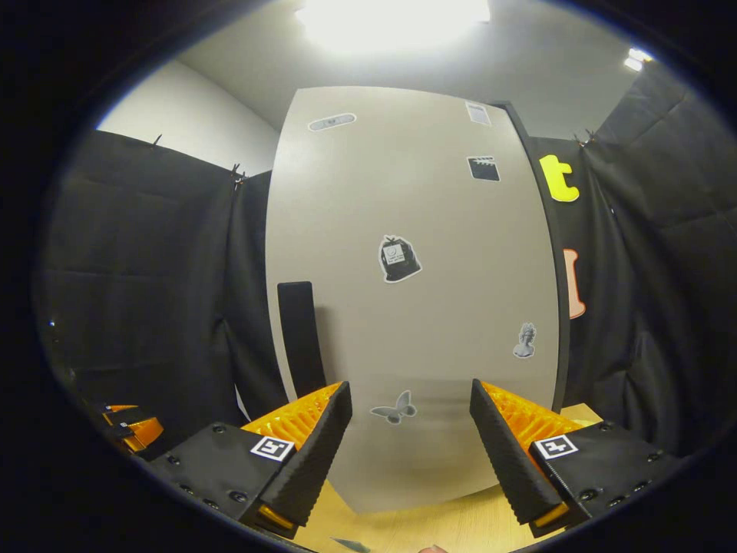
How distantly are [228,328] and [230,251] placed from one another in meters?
0.455

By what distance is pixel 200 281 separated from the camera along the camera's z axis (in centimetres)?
105.8

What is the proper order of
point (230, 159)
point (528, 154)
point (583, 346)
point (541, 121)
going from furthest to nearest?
point (230, 159) > point (541, 121) > point (583, 346) > point (528, 154)

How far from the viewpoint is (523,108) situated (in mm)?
977

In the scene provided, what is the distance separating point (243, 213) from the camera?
48.59 inches

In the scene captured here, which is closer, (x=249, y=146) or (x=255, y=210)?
(x=255, y=210)

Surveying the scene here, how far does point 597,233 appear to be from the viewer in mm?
756

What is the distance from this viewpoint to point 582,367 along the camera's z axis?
0.696 metres

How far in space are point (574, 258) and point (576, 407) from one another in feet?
2.512

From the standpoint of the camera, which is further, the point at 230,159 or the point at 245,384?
the point at 230,159

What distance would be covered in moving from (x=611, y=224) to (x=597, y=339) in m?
0.636

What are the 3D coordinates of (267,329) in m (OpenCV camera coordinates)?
(-0.495, 0.283, 1.096)

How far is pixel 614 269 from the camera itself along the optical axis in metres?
0.693

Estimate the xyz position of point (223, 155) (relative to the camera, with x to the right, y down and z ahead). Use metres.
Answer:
(-1.467, -1.297, 1.790)

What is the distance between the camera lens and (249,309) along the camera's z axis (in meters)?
1.115

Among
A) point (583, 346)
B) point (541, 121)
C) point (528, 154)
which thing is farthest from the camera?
point (541, 121)

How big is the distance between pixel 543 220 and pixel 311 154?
0.353m

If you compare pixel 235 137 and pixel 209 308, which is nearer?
pixel 209 308

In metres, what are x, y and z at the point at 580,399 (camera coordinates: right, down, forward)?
(0.931, 0.648, 0.663)

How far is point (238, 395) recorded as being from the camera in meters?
1.072

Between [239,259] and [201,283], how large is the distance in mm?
252

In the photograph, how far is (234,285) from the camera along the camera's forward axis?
1.145 m

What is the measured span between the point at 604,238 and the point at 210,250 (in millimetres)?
1995
